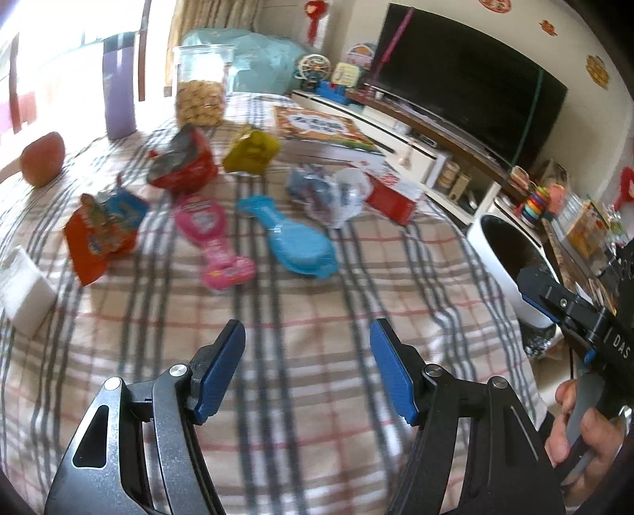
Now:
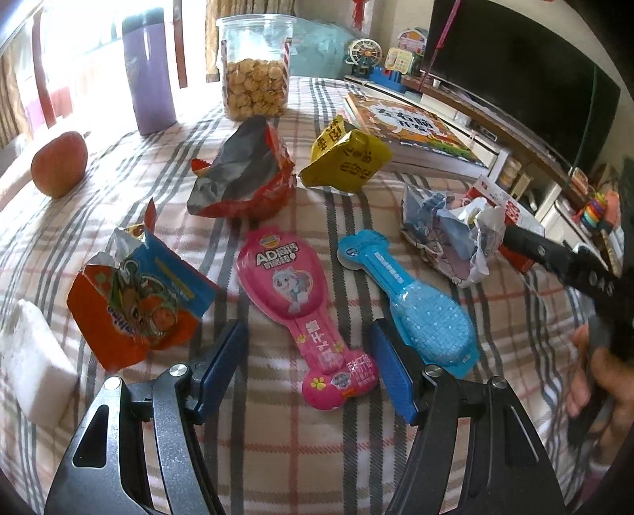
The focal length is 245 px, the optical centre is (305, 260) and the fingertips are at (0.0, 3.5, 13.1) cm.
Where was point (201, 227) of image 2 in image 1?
[153, 197]
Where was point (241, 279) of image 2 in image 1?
[174, 221]
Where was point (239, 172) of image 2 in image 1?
[179, 161]
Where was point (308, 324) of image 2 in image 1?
[211, 241]
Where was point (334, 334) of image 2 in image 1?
[227, 247]
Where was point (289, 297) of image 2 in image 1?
[200, 225]
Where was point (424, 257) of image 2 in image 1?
[303, 210]
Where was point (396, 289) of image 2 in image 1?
[273, 225]
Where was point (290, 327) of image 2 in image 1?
[200, 243]
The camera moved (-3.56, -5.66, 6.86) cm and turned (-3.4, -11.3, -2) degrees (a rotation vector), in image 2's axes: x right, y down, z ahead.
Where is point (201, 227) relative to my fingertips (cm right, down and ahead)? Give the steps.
In image 1: (153, 197)
Lens distortion: too large to triangulate
Depth by eye ≈ 15.7 cm
Right of the camera ≈ -7.1 cm
Down from the camera ≈ -2.3 cm
From the fingertips = (right, down, depth) - fingertips = (-7.1, -2.3, 15.7) - (0.0, 3.5, 13.1) = (-7.1, -5.8, 2.6) cm
Would closing now pinch that exact spot? no
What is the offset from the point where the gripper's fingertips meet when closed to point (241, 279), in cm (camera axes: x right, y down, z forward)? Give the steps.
In image 1: (174, 221)
Lens distortion: too large to triangulate
Depth by eye ≈ 12.7 cm
Right of the camera = (x - centre x) × depth / focal length = (241 - 305) × 12.7 / 245 = -3.3 cm
Down from the camera = (y - centre y) × depth / focal length = (279 - 260) × 12.7 / 245 = 1.0 cm
From the fingertips = (right, down, depth) - fingertips = (-3.3, 1.0, 12.7) - (0.0, 3.5, 13.1) = (-3.3, -2.5, -0.4) cm
Would closing now pinch that exact spot? no
